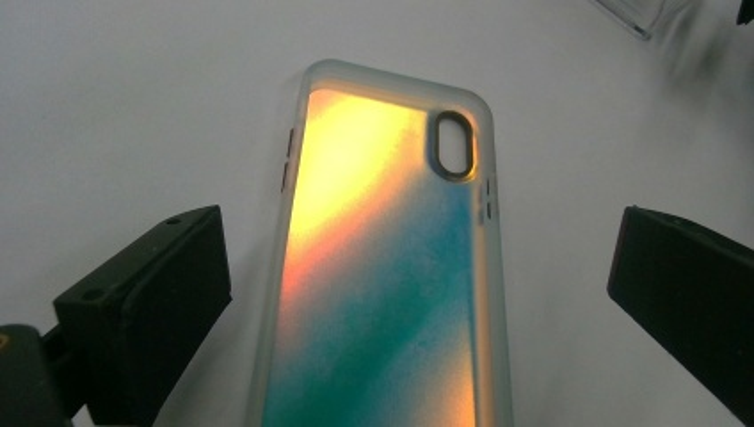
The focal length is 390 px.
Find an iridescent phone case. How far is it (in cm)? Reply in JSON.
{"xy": [386, 267], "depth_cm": 12.8}
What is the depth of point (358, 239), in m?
0.13
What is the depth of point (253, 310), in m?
0.11
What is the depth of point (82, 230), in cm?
10.7
